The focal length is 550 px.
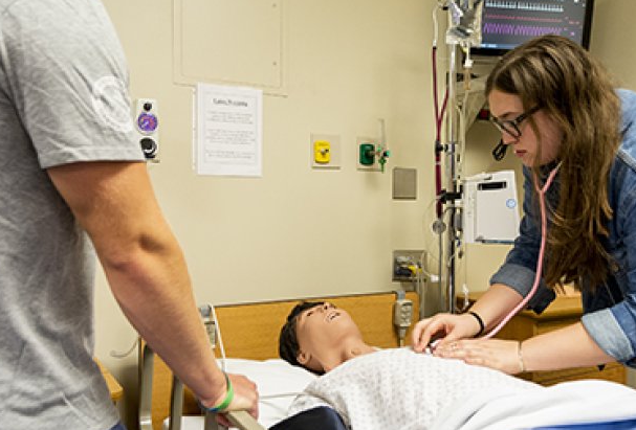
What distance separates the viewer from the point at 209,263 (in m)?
2.17

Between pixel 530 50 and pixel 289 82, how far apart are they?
1.16 m

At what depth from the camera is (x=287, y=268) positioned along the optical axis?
7.65 feet

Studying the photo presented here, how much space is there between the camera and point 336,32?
239 centimetres

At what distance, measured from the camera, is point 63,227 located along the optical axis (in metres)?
0.70

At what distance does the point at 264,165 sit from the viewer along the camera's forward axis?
7.41 ft

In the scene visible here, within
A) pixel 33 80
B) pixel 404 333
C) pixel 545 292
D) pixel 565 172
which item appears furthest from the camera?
pixel 404 333

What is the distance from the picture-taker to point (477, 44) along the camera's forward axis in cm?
226

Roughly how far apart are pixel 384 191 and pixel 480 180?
1.51 feet

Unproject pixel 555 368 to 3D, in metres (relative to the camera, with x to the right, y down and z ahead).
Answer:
(0.57, 0.37, 1.31)

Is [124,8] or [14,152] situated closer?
[14,152]

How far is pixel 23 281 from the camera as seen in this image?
67 centimetres

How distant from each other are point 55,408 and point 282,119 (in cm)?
173

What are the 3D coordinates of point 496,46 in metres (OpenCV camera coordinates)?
(0.80, -0.76, 2.49)

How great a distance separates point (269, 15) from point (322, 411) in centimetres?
160

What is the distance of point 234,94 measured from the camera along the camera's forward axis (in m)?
2.18

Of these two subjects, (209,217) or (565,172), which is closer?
(565,172)

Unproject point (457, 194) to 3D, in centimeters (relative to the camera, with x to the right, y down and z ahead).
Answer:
(57, -9, 225)

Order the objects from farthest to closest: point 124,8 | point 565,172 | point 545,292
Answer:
point 124,8 → point 545,292 → point 565,172

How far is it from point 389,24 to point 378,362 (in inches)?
66.8

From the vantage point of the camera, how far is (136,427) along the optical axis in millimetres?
2042

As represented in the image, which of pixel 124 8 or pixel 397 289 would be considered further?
pixel 397 289

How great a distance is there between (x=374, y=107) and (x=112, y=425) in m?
1.98
